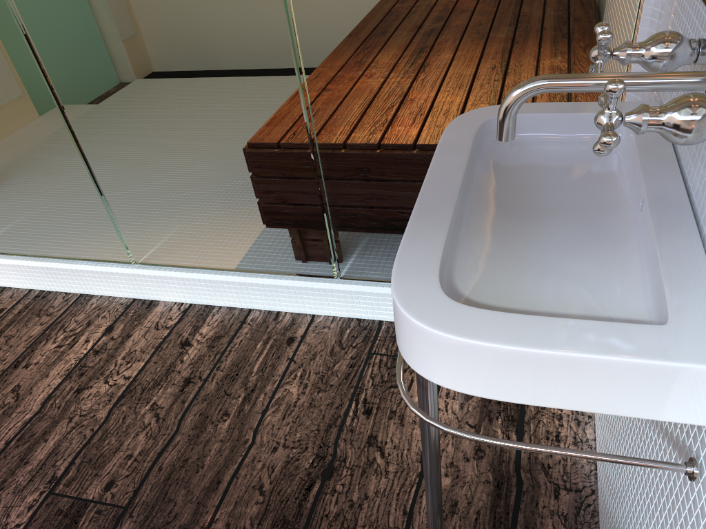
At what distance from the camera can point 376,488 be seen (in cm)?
138

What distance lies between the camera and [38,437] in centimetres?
161

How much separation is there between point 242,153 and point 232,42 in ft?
0.93

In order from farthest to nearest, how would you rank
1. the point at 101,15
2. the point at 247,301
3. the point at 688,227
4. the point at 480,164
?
the point at 247,301, the point at 101,15, the point at 480,164, the point at 688,227

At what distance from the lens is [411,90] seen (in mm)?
1344

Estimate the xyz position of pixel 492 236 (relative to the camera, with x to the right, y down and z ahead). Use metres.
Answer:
(0.19, -0.07, 0.84)

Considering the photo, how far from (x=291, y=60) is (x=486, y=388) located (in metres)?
1.00

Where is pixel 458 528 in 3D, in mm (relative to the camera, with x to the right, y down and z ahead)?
(222, 507, 1291)

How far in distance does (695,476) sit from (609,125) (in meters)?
0.37

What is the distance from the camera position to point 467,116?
1038mm

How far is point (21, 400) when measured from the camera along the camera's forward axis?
172 centimetres

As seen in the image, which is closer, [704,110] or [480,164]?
[704,110]

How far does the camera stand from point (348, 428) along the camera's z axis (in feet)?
5.00

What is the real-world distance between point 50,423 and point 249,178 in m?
0.85

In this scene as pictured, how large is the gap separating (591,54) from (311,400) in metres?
1.11

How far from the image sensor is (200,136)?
157 centimetres

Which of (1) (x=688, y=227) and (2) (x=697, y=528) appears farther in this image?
(1) (x=688, y=227)

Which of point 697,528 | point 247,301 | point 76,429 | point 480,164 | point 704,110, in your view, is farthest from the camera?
point 247,301

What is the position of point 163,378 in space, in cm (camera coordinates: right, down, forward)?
(-54, 25, 173)

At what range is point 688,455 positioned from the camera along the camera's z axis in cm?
68

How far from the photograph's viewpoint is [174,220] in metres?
1.79

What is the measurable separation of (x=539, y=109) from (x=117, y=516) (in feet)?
4.08

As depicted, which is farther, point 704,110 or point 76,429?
point 76,429
